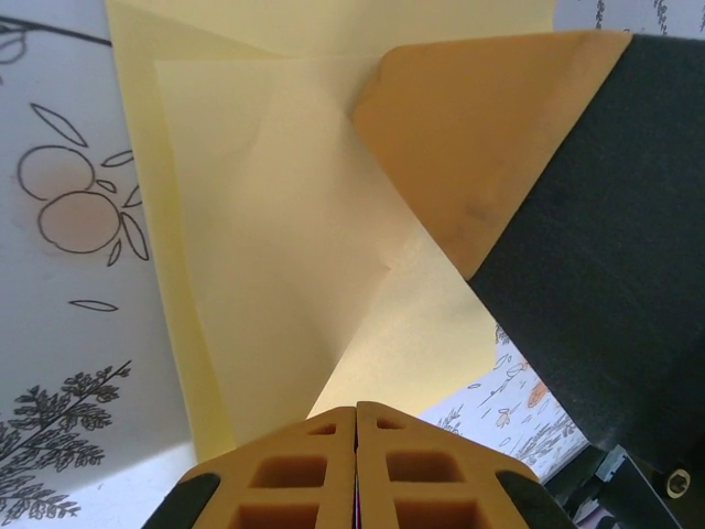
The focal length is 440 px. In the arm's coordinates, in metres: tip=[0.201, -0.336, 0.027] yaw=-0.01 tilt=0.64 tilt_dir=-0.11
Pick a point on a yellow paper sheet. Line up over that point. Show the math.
Yellow paper sheet: at (152, 30)
Spot straight below the gripper: (314, 381)
Gap right in the picture ≈ -0.021 m
Gap up in the picture ≈ 0.076 m
Picture right, in the arm's axes = (cos(yaw), sin(yaw)) = (cos(-0.01), sin(-0.01)) = (1.000, -0.010)
Picture up, in the arm's axes = (-sin(yaw), cos(yaw)) = (0.010, 1.000)
Move = gap right · picture right + gap up · picture up = -0.021 · (1.000, -0.010) + 0.076 · (0.010, 1.000) = (-0.020, 0.076) m
Target = tip + move = (0.201, -0.336) + (-0.020, 0.076) = (0.181, -0.260) m
Length of the move = √((-0.020)² + 0.076²) = 0.079 m
Lined up before the move (within 0.02 m)? 0.079 ≥ 0.02, so no
